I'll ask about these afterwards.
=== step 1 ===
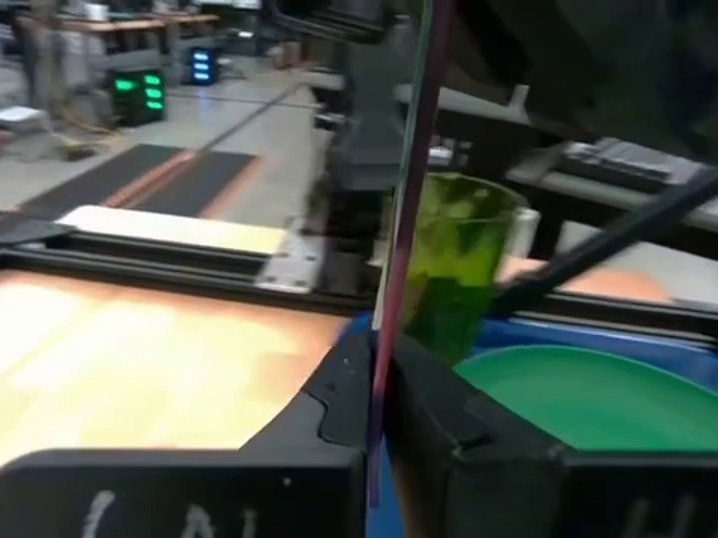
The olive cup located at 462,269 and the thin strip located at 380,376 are 24.4 cm apart.
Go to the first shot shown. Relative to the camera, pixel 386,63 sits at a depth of 39.2 cm.
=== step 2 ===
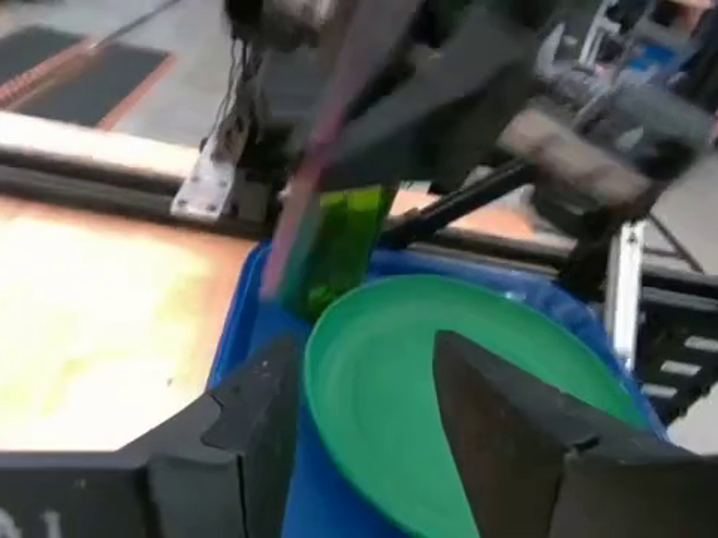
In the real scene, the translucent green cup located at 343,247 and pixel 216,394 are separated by 32.2 cm, point to point.
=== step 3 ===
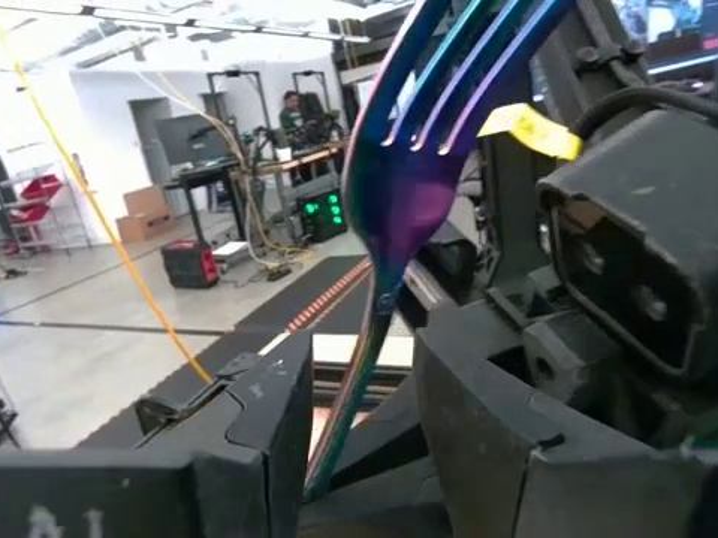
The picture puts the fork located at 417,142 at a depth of 9.5 cm.
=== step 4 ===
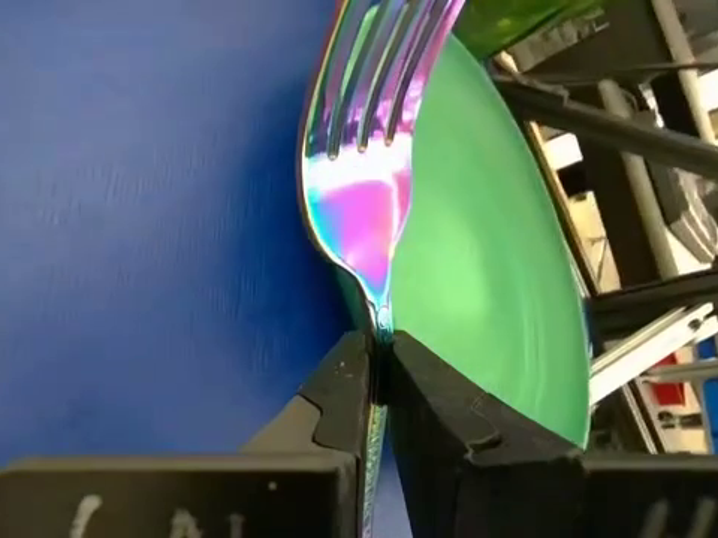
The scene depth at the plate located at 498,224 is 31.3 cm.
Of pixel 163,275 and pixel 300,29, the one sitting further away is pixel 300,29.
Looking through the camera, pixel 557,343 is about 30.1 cm away.
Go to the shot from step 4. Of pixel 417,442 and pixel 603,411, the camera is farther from pixel 603,411.
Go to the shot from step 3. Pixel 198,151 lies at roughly 468.5 cm from the camera.
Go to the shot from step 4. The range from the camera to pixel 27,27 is 12.8 cm.
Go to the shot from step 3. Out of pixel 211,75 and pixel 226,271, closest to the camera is pixel 226,271.
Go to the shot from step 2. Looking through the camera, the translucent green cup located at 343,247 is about 39.3 cm away.
